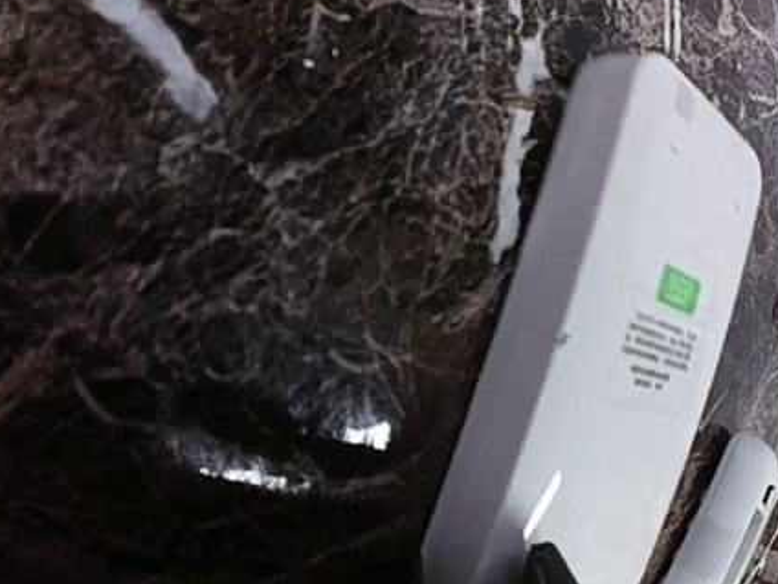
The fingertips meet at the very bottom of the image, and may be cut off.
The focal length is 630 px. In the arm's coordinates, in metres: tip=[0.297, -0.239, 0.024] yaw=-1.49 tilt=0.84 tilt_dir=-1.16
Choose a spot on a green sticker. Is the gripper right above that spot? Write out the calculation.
Green sticker: at (681, 289)
Where the gripper would land: (426, 541)
Gap right in the image ~ 0.051 m
Gap up in the image ~ 0.038 m
Image right, in the arm's axes = (cos(yaw), sin(yaw)) = (cos(-1.49), sin(-1.49)) = (0.081, -0.997)
Image up, in the arm's axes = (-sin(yaw), cos(yaw)) = (0.997, 0.081)
Move = gap right * image right + gap up * image up = 0.051 * (0.081, -0.997) + 0.038 * (0.997, 0.081) = (0.042, -0.048) m
Goal = tip + move = (0.297, -0.239) + (0.042, -0.048) = (0.339, -0.287) m
Length of the move = sqrt(0.042**2 + (-0.048)**2) = 0.064 m
Lined up (within 0.02 m)? 0.064 >= 0.02, so no
